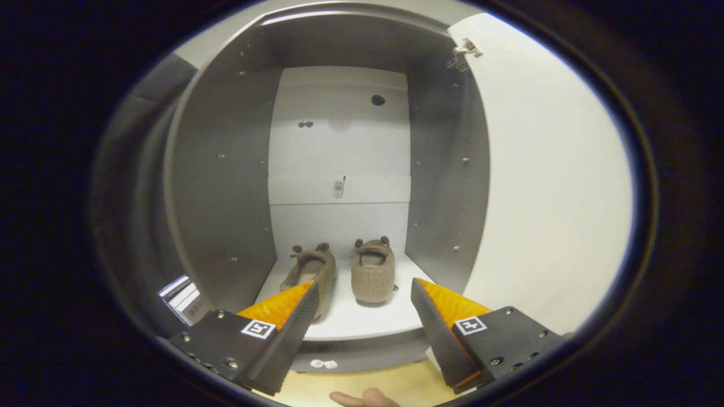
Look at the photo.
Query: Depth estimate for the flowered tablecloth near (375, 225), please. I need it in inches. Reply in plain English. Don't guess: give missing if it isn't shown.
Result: missing
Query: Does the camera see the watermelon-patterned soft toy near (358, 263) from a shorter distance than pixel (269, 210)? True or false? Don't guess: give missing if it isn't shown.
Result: missing
